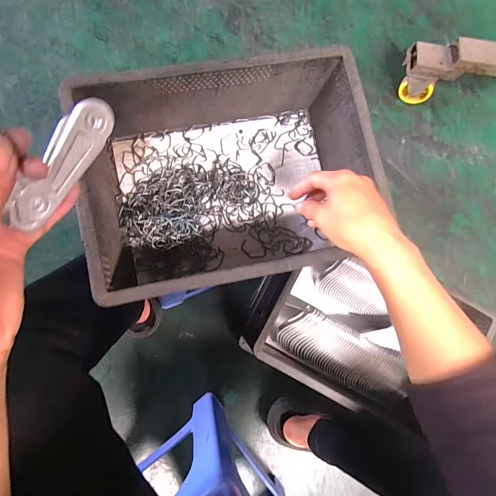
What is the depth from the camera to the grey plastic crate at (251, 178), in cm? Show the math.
Edge pixels: (76, 213), (379, 153)
Real size parallel to the image plane ~ 39.2 cm
Size in the image = sqrt((379 - 76)**2 + (213 - 153)**2) = 309 px
Focal length ~ 310 px
Depth = focal length * real size / size in the image = 310 * 39.2 / 309 = 39.3 cm
